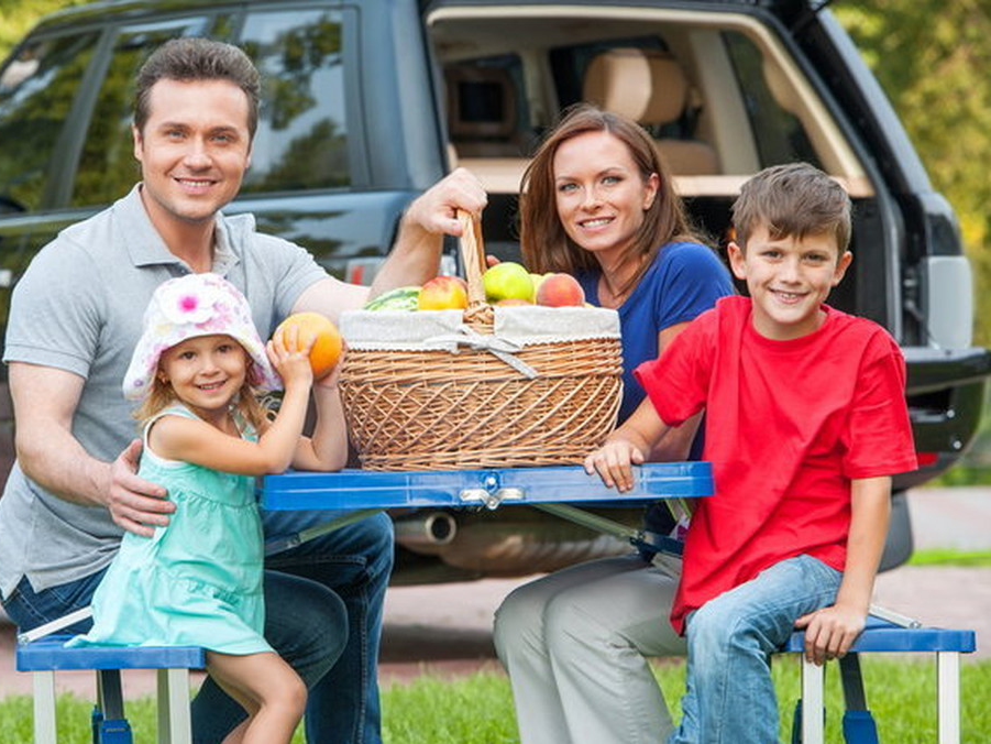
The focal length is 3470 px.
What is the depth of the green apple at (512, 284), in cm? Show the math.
Endpoints: (482, 282), (535, 282)
Actual span ≈ 8.3 cm
Span in pixels = 535 - 482 = 53 px
Distance = focal length × actual span / span in pixels = 3470 × 8.3 / 53 = 543.4 cm
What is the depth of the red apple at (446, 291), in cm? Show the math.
Endpoints: (418, 294), (467, 293)
Actual span ≈ 7.7 cm
Span in pixels = √((467 - 418)² + (294 - 293)²) = 49 px
Distance = focal length × actual span / span in pixels = 3470 × 7.7 / 49 = 545.3 cm
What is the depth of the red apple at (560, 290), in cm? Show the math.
Endpoints: (535, 297), (585, 297)
Actual span ≈ 7.9 cm
Span in pixels = 585 - 535 = 50 px
Distance = focal length × actual span / span in pixels = 3470 × 7.9 / 50 = 548.3 cm
